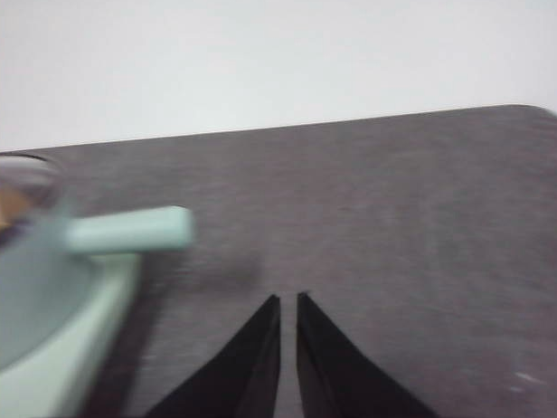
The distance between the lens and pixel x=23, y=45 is 667 mm.
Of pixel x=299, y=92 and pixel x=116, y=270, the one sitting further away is pixel x=299, y=92.
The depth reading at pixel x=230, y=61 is 686 mm.
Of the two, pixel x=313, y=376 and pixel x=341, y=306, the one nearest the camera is pixel x=313, y=376.
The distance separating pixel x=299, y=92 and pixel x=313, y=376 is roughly 671 mm.
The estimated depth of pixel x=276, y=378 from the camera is 112 mm.
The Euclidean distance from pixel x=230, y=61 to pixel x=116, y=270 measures 460 mm.
